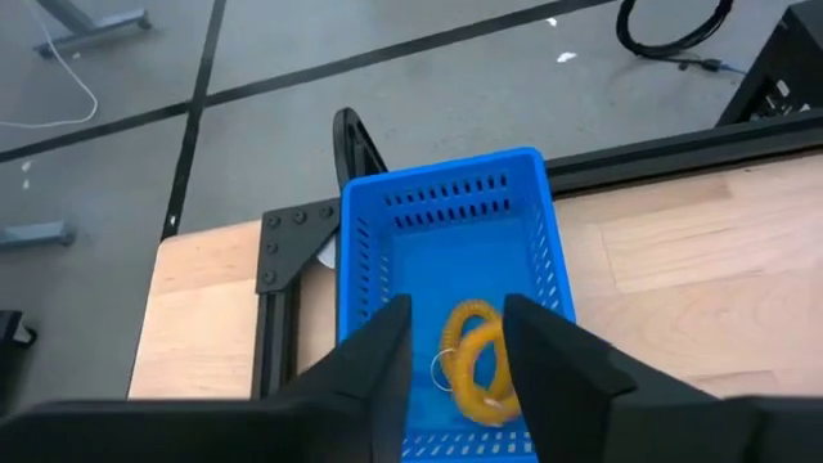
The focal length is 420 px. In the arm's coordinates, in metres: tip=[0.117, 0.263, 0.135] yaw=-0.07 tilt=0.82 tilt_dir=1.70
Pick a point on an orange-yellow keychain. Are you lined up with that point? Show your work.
Orange-yellow keychain: at (475, 367)
Going straight down, the gripper lands at: (487, 376)
Offset right in the image ≈ -0.006 m
Offset up in the image ≈ 0.005 m
Image right, in the arm's axes = (cos(yaw), sin(yaw)) = (cos(-0.07), sin(-0.07)) = (0.998, -0.070)
Image up, in the arm's axes = (-sin(yaw), cos(yaw)) = (0.070, 0.998)
Move = offset right × image right + offset up × image up = -0.006 × (0.998, -0.070) + 0.005 × (0.070, 0.998) = (-0.006, 0.005) m
Goal = tip + move = (0.117, 0.263) + (-0.006, 0.005) = (0.111, 0.268) m
Length of the move = √((-0.006)² + 0.005²) = 0.008 m
Lined up (within 0.02 m)? 0.008 < 0.02, so yes
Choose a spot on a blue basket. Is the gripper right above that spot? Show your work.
Blue basket: at (374, 245)
Going straight down, the gripper lands at: (487, 376)
Offset right in the image ≈ -0.061 m
Offset up in the image ≈ 0.075 m
Image right, in the arm's axes = (cos(yaw), sin(yaw)) = (cos(-0.07), sin(-0.07)) = (0.998, -0.070)
Image up, in the arm's axes = (-sin(yaw), cos(yaw)) = (0.070, 0.998)
Move = offset right × image right + offset up × image up = -0.061 × (0.998, -0.070) + 0.075 × (0.070, 0.998) = (-0.056, 0.079) m
Goal = tip + move = (0.117, 0.263) + (-0.056, 0.079) = (0.061, 0.342) m
Length of the move = √((-0.056)² + 0.079²) = 0.097 m
Lined up (within 0.02 m)? 0.097 ≥ 0.02, so no
